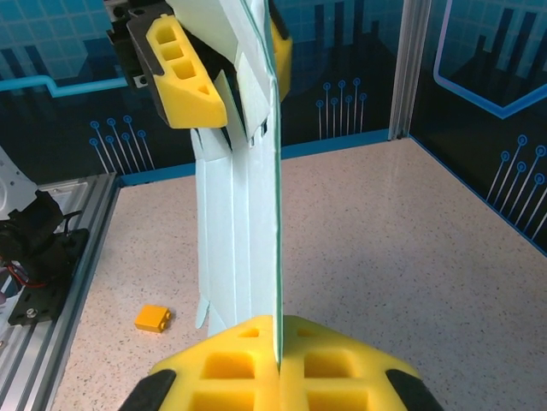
Check whether the distance from the camera to the surface at (x=419, y=52) exceeds 600 millimetres. Yes or no? Yes
Which one is more distant from the lens: the surface at (x=20, y=301) or the surface at (x=90, y=226)? The surface at (x=90, y=226)
Find the distance between the surface at (x=85, y=202) and the camera. In millimeters, please. 729 millimetres
What is the distance between the surface at (x=85, y=202) and the surface at (x=495, y=114), measured point to point (millimeters)? 827 millimetres
Depth difference? the surface at (x=397, y=44) vs. the surface at (x=399, y=257). In millimeters, please. 231 millimetres
What's the length of the vector from the surface at (x=399, y=257) to the surface at (x=90, y=226) (millimeters)? 582 millimetres
Please give distance of the surface at (x=419, y=52) from the surface at (x=397, y=44). In millimeters, please. 53 millimetres
